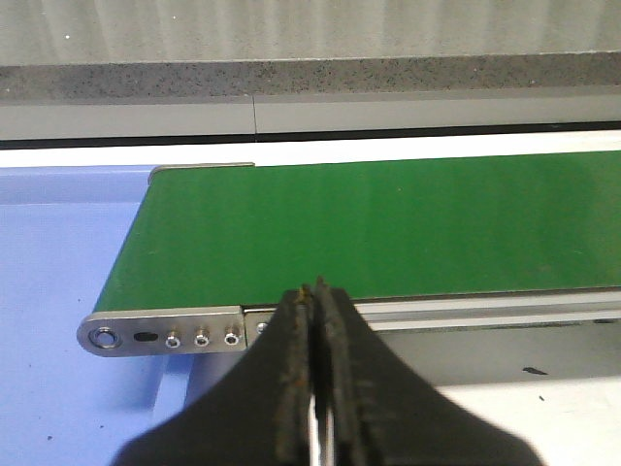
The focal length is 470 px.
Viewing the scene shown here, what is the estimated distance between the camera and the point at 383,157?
514 millimetres

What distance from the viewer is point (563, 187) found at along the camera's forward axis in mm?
333

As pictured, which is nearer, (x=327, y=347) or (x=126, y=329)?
(x=327, y=347)

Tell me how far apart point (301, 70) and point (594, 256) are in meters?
0.345

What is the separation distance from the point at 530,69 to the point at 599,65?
3.05 inches

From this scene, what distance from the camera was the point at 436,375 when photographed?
0.964 feet

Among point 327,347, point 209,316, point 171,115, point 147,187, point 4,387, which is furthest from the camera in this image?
point 171,115

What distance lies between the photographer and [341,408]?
0.244ft

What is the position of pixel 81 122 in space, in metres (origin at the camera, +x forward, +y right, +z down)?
(0.544, -0.261, -0.101)

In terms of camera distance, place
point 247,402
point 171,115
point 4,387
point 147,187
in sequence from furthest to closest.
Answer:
point 171,115
point 147,187
point 4,387
point 247,402

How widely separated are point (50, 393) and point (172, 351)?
9.5cm

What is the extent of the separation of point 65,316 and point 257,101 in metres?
0.306

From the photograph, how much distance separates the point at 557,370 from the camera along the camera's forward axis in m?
0.294

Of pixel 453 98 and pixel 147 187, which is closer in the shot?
pixel 147 187

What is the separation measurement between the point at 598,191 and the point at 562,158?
0.159ft

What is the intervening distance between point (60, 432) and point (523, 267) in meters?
0.269

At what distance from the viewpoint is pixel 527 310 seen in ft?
0.833

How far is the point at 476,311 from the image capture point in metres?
0.250

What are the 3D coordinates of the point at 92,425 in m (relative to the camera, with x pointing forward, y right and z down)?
(0.264, -0.120, 0.118)

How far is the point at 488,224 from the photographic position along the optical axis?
29.8 centimetres

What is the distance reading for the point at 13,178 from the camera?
17.20 inches

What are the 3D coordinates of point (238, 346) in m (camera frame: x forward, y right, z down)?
(0.244, -0.037, 0.069)

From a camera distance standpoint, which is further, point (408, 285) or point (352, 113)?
point (352, 113)
